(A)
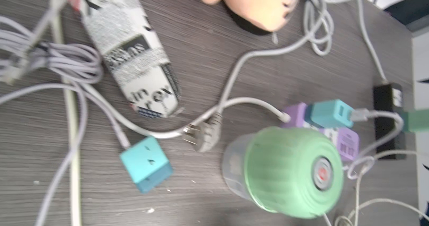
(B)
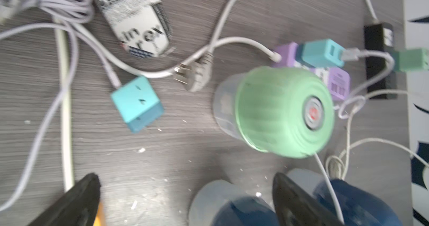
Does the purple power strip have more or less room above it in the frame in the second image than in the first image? less
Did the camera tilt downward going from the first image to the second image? yes
